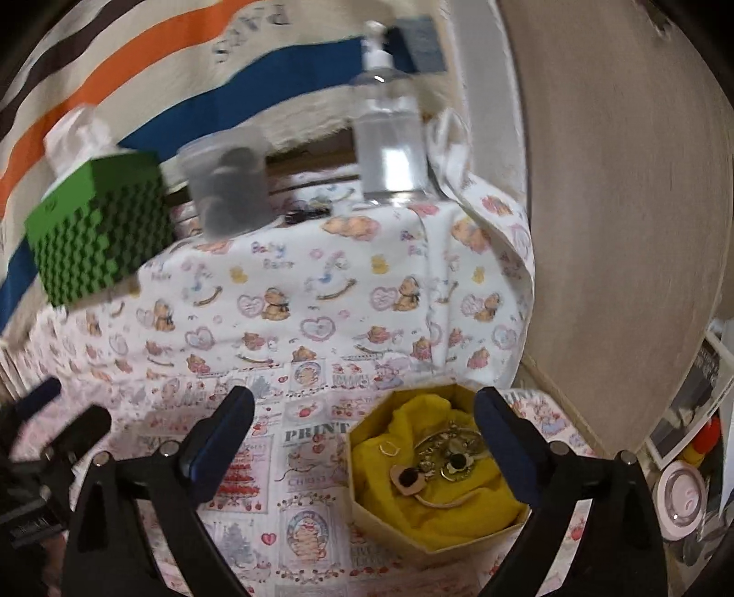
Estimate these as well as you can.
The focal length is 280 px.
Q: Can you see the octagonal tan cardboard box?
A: yes
